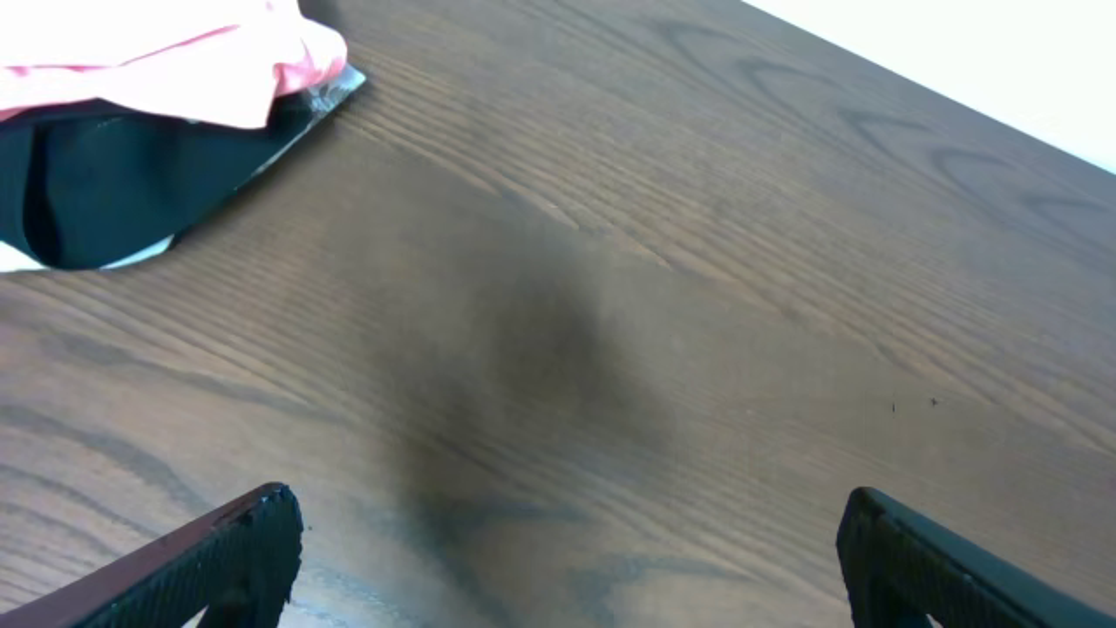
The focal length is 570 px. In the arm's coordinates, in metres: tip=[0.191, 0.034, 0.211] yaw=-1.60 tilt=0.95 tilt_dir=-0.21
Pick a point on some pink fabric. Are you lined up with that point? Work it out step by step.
Pink fabric: at (196, 60)
Going straight down, the gripper lands at: (452, 573)
Error right in the image ≈ -0.153 m
Error up in the image ≈ 0.222 m
Image right, in the arm's axes = (cos(yaw), sin(yaw)) = (cos(-1.60), sin(-1.60)) = (-0.029, -1.000)
Image up, in the arm's axes = (-sin(yaw), cos(yaw)) = (1.000, -0.029)
Move = error right * image right + error up * image up = -0.153 * (-0.029, -1.000) + 0.222 * (1.000, -0.029) = (0.226, 0.147) m
Target = tip + move = (0.191, 0.034) + (0.226, 0.147) = (0.417, 0.181) m
Distance to move = sqrt(0.226^2 + 0.147^2) = 0.270 m
Lined up (within 0.02 m)? 0.270 >= 0.02, so no
